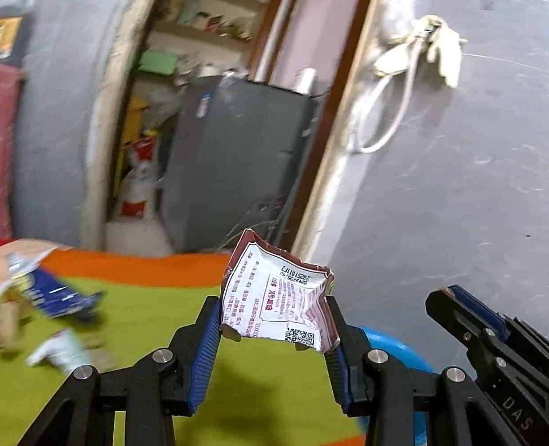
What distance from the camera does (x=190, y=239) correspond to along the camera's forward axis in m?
1.150

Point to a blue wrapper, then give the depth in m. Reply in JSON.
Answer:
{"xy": [57, 295], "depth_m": 0.197}

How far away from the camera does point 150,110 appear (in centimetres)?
140.8

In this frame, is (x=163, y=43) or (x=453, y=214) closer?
(x=453, y=214)

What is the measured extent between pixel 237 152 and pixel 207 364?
108.1 centimetres

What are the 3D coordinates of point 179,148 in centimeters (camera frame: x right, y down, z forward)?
(-46.0, -36.9, 125.1)

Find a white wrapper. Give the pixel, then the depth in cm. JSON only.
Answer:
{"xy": [57, 350], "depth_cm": 14.5}

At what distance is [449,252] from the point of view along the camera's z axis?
633mm

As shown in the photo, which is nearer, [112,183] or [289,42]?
[112,183]

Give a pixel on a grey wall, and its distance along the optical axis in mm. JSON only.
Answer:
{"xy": [489, 156], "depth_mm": 537}

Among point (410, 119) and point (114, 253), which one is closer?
point (410, 119)

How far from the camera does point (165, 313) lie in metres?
0.248

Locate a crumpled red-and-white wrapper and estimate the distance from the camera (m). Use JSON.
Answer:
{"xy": [278, 303], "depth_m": 0.113}

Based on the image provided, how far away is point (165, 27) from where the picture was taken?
1.379 metres

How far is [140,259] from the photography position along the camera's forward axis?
1.058ft

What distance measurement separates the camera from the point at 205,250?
1.137 metres

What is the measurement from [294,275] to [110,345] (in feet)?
0.593

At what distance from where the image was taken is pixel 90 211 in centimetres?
58.9

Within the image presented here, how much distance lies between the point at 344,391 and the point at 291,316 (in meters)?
0.046

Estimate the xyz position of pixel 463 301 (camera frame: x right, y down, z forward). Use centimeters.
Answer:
(12.4, 4.9, 14.2)

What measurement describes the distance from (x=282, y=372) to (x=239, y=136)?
1.004 meters
